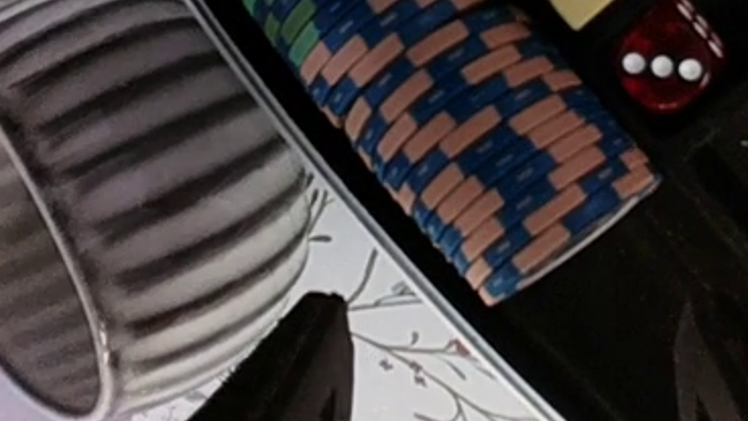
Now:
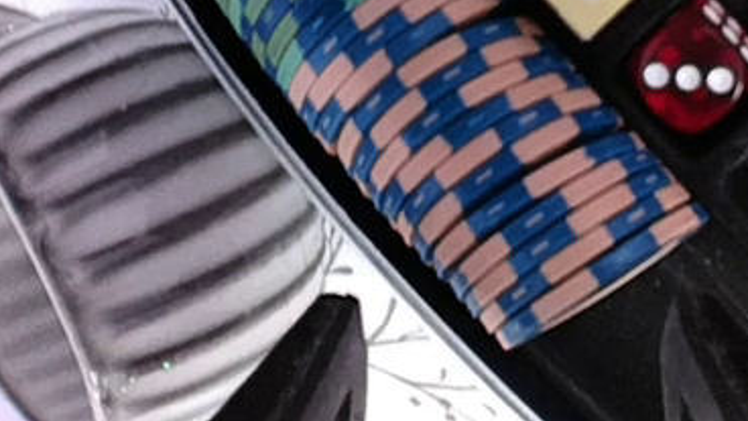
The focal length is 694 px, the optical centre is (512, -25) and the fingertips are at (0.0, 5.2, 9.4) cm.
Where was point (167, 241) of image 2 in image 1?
[163, 213]
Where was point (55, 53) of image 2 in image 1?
[64, 27]
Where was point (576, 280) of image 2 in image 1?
[552, 233]
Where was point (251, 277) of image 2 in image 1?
[242, 245]
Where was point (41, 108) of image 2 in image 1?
[52, 80]
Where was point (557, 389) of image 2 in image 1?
[536, 348]
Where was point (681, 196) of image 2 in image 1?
[642, 158]
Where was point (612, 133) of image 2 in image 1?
[592, 111]
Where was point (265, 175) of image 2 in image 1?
[259, 147]
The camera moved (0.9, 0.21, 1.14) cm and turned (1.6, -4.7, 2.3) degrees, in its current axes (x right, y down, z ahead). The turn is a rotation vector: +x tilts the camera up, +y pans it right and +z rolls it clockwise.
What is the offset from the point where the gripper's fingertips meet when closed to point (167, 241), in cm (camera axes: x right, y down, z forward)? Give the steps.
In image 1: (163, 213)
Lens distortion: too large to triangulate
Depth by eye ≈ 10.3 cm
Right of the camera ≈ -5.9 cm
Down from the camera ≈ 4.5 cm
From the fingertips = (right, down, depth) - fingertips = (-5.9, 4.5, 10.3) - (0.0, 5.2, 9.4) = (-5.9, -0.7, 0.9) cm
Between the fingers? no
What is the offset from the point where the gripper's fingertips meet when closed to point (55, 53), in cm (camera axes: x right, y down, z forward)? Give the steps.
In image 1: (64, 27)
Lens distortion: too large to triangulate
Depth by eye ≈ 11.2 cm
Right of the camera ≈ -8.7 cm
Down from the camera ≈ 1.5 cm
From the fingertips = (right, down, depth) - fingertips = (-8.7, 1.5, 11.2) - (0.0, 5.2, 9.4) = (-8.7, -3.7, 1.8) cm
Between the fingers? no
